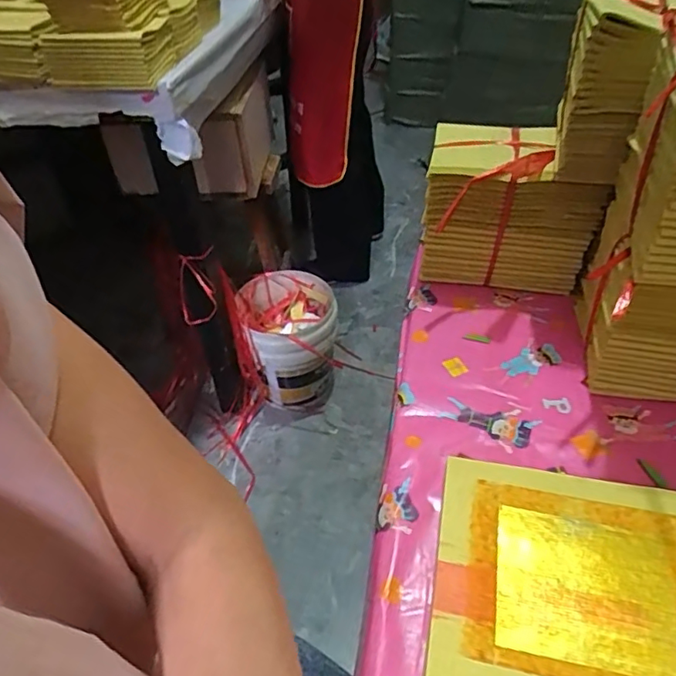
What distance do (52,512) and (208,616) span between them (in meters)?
0.084

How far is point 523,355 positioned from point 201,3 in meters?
0.903

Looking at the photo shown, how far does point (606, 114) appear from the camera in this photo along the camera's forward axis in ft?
1.474

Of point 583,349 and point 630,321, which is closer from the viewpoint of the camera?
point 630,321

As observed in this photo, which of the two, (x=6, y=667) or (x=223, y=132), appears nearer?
(x=6, y=667)

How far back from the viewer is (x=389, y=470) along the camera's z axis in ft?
1.469

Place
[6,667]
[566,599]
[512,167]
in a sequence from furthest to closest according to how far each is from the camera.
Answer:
1. [512,167]
2. [566,599]
3. [6,667]

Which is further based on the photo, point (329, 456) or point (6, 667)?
point (329, 456)

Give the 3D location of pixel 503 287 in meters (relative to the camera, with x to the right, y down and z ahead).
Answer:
(0.174, -0.053, 0.595)

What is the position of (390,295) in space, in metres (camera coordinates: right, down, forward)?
(0.160, -0.129, 1.742)

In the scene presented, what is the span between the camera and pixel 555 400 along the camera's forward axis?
493 mm

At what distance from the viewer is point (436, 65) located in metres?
2.333

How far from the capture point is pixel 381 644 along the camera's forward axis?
36.0 cm

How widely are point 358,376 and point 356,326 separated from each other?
0.563 ft

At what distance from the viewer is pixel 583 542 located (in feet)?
1.227

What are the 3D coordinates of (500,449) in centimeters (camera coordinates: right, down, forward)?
(13.2, 9.0, 46.0)

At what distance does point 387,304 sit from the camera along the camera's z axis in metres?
1.731

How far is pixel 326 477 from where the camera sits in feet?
4.329

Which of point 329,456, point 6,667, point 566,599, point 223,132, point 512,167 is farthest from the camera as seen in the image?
point 329,456

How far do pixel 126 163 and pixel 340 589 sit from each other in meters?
1.041

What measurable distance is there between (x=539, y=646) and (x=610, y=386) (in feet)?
0.798

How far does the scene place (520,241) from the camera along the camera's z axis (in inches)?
21.99

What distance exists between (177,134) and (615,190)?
71.5cm
